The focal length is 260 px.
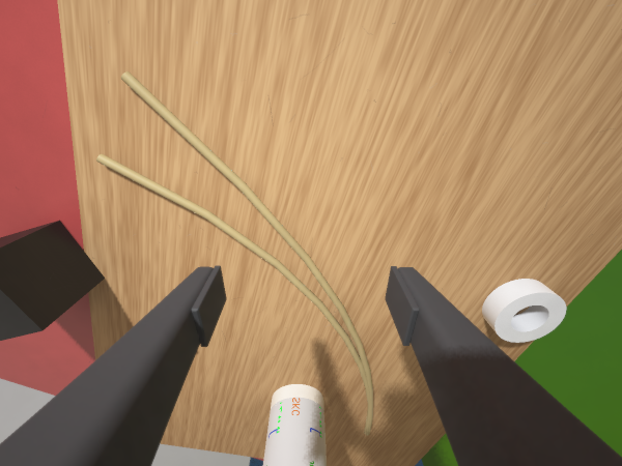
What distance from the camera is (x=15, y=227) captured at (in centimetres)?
20.9

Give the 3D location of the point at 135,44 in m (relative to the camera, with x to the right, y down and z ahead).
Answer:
(-0.106, -0.115, 0.153)

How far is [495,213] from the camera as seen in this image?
0.668 feet

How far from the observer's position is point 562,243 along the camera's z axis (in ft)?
0.709

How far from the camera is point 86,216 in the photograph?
20.5cm

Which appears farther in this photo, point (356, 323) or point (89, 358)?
point (89, 358)

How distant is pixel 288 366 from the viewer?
287 mm

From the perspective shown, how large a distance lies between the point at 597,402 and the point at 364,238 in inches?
19.40

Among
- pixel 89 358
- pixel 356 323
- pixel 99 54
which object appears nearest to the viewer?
pixel 99 54

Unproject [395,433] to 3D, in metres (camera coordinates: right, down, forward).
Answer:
(0.114, 0.269, 0.349)

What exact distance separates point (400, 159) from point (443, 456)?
649mm

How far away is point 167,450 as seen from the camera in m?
0.527

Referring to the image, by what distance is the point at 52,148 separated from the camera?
0.594ft

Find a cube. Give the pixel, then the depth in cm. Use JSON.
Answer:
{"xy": [31, 281], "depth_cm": 17.9}

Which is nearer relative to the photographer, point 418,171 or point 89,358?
point 418,171

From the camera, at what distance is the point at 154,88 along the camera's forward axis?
163 mm

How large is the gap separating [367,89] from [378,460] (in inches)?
19.04

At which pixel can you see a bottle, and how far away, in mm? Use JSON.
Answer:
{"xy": [295, 433], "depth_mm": 257}
